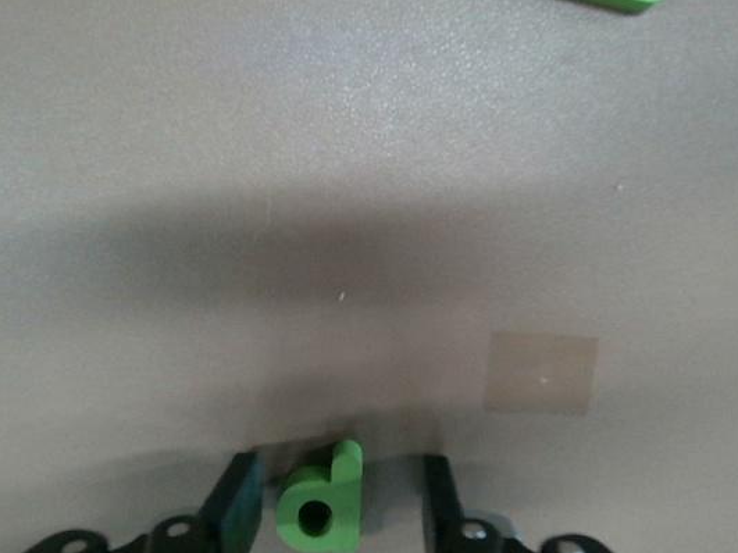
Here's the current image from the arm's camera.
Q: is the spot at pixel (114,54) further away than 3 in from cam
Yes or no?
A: Yes.
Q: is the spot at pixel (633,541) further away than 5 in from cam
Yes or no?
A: Yes.
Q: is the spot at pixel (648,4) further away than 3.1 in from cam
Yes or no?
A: Yes.
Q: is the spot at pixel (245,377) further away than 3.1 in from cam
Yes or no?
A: Yes.
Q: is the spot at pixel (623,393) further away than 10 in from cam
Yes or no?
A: No.
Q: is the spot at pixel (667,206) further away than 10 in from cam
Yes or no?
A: No.
